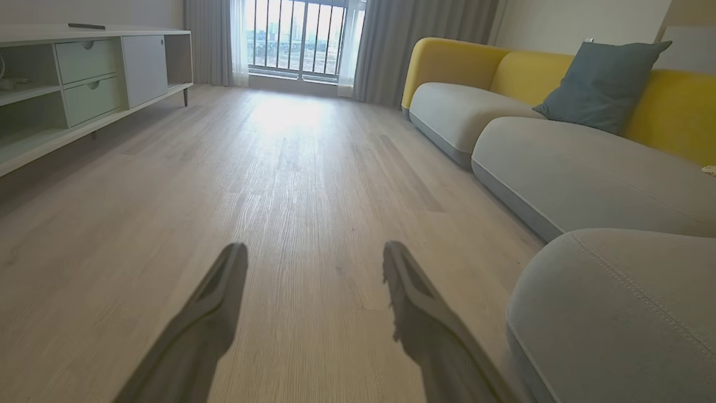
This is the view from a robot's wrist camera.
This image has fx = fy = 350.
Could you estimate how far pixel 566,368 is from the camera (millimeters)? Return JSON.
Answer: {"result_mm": 570}
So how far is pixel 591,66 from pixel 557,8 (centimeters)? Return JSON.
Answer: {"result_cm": 122.3}
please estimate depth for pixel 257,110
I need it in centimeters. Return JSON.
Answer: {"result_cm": 260.0}
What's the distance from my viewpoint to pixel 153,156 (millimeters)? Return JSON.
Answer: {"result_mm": 1517}
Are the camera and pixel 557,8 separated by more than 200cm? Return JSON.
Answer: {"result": true}
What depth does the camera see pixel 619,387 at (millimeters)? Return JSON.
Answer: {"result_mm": 479}
